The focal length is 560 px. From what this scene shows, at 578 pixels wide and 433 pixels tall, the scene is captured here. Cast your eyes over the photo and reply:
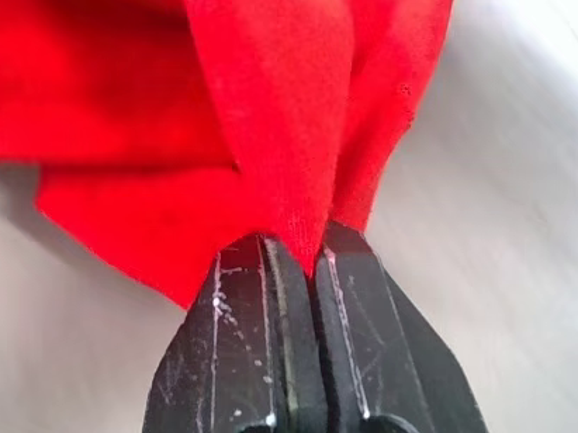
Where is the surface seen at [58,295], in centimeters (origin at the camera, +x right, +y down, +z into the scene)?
(-4.7, 1.6, 11.0)

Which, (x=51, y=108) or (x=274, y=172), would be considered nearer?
(x=274, y=172)

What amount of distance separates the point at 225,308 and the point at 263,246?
13 millimetres

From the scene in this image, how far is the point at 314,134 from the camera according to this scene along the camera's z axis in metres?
0.086

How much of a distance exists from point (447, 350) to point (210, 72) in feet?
0.183

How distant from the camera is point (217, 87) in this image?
0.298 ft

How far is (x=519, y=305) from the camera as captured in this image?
0.183m

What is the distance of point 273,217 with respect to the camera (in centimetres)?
8.1

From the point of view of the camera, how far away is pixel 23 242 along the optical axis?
0.110 meters

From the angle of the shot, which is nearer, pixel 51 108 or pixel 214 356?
pixel 214 356

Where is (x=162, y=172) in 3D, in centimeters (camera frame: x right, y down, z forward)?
(-2.8, -1.0, 12.0)

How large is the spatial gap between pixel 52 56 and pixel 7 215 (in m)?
0.034

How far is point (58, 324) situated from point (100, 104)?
4.7 cm

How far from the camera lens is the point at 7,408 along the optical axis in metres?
0.096

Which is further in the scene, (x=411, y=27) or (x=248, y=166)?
(x=411, y=27)

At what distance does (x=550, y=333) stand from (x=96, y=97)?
15.6 centimetres

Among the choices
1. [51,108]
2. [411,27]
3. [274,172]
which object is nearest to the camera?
[274,172]

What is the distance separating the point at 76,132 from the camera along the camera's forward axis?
0.111 meters

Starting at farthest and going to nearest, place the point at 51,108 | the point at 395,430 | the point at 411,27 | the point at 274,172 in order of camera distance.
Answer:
the point at 411,27, the point at 51,108, the point at 274,172, the point at 395,430

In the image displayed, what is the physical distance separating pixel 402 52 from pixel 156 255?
0.079 m

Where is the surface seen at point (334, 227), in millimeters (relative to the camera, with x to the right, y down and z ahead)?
(6, 1, 81)

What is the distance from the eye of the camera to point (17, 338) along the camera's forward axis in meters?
0.102

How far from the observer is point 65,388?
102mm
